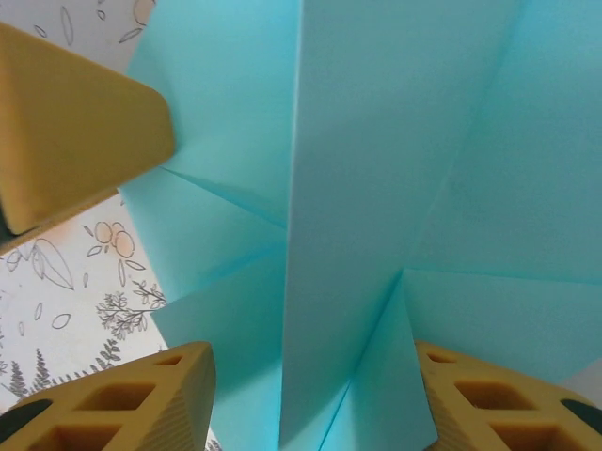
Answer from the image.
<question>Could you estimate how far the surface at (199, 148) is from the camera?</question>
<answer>About 10 centimetres</answer>
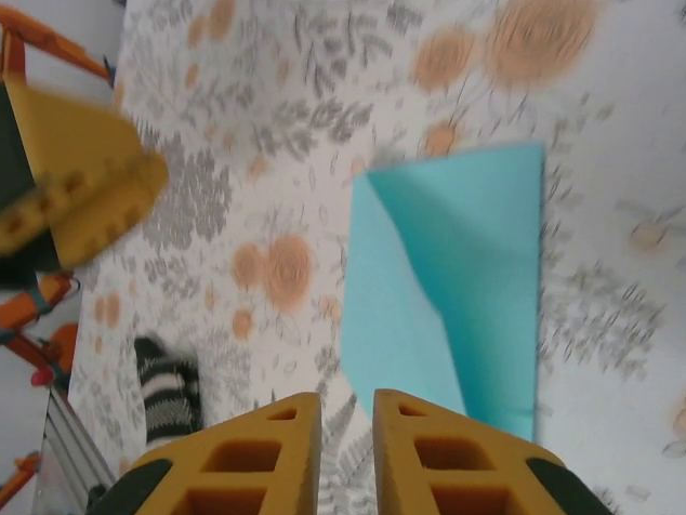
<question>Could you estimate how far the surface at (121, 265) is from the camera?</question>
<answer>About 44 centimetres</answer>
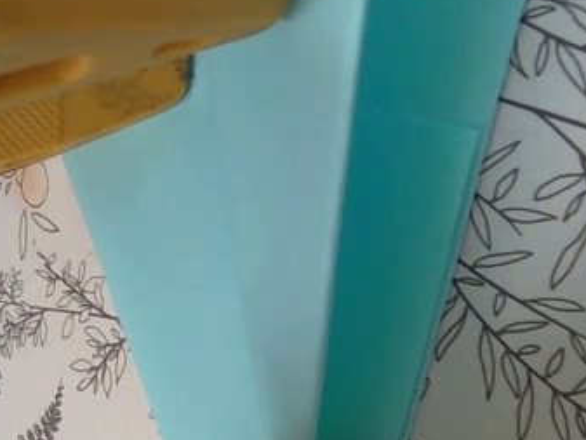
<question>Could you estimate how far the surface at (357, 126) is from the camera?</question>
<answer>About 8 centimetres</answer>
